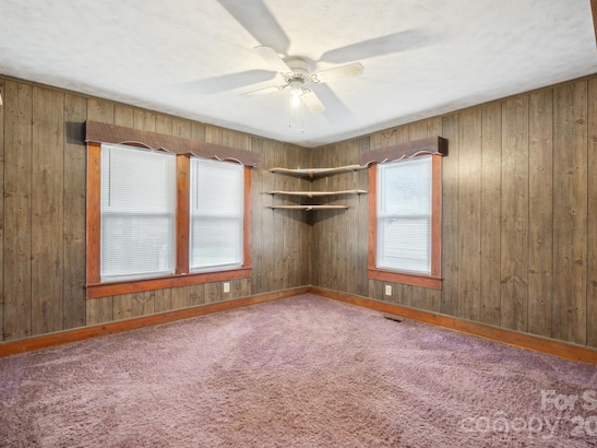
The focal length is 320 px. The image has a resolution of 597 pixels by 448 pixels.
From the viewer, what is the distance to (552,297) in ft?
9.46

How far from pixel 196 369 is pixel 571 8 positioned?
3.50m

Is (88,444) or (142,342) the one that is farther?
(142,342)

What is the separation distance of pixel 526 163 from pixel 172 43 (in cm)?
323

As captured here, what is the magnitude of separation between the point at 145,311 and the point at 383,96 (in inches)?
135

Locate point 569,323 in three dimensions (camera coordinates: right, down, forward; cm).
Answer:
(237, 87, 279)

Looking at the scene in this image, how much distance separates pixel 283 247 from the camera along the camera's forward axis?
195 inches

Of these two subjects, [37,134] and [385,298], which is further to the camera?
[385,298]

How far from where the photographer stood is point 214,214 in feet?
13.9

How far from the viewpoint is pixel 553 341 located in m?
2.85

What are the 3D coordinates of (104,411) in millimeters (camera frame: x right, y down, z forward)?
(-1208, 1165, 2050)

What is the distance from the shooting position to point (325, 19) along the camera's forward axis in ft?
6.56

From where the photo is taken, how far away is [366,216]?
4.53m

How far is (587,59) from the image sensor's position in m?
2.43

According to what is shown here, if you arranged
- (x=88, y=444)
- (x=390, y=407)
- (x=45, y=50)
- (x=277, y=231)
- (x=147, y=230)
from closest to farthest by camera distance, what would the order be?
(x=88, y=444) < (x=390, y=407) < (x=45, y=50) < (x=147, y=230) < (x=277, y=231)

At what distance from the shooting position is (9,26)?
2.15 m

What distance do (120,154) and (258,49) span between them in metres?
2.26

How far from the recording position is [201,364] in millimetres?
2694

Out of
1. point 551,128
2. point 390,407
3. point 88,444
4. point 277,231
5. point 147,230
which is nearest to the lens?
point 88,444

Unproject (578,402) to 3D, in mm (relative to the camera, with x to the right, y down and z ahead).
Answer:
(1852, 1177, 2110)

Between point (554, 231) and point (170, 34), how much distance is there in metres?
3.52

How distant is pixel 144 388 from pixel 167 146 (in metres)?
2.52

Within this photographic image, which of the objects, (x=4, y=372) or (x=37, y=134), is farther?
(x=37, y=134)
